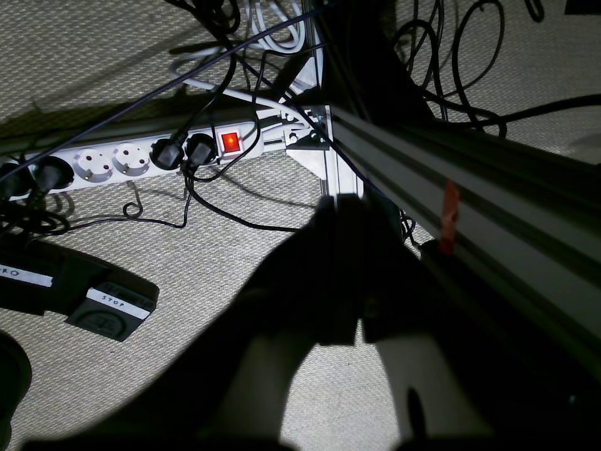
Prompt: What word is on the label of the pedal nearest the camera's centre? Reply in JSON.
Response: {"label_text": "STOP"}

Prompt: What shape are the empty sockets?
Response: Round

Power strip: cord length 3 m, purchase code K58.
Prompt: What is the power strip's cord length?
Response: The power strip's cord length is 3 m.

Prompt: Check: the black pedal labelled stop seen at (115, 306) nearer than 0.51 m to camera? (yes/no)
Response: no

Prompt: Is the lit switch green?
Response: No, it's red.

